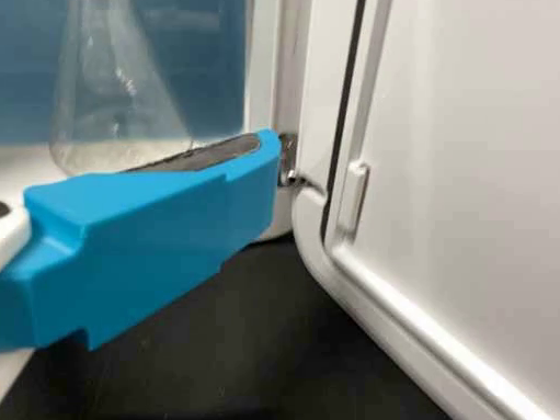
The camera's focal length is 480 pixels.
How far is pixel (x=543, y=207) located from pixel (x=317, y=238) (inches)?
4.7 inches
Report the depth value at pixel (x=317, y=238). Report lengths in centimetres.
24.9 centimetres
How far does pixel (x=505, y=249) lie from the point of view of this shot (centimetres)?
16.4 centimetres
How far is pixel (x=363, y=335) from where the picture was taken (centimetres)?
24.5 centimetres
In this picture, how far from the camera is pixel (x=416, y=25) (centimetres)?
16.7 centimetres
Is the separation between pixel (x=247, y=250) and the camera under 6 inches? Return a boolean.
false
